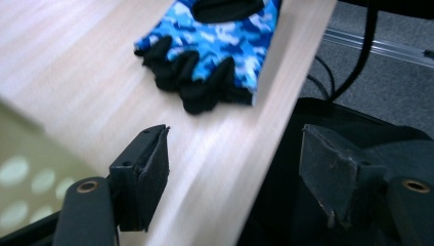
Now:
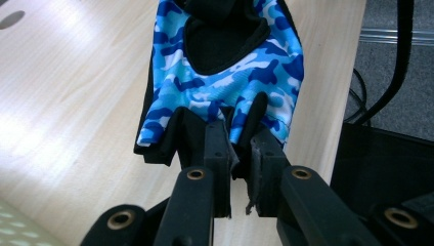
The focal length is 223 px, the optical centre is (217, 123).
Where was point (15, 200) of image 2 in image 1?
out of view
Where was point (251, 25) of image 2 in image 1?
out of view
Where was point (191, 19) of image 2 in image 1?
moved
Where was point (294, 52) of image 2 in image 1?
moved
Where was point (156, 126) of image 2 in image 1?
moved
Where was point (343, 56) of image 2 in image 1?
[322, 8]
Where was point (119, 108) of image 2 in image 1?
[102, 24]
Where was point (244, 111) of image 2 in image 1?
moved
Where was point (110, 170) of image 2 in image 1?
[86, 75]
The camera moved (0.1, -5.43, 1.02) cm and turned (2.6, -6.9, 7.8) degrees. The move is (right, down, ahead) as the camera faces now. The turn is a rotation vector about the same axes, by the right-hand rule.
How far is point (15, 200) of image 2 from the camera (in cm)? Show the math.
Match in image 1: out of view, so can't triangulate
Depth ≈ 18.1 cm
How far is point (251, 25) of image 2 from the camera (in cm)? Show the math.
Match in image 1: out of view, so can't triangulate
Depth ≈ 10.3 cm
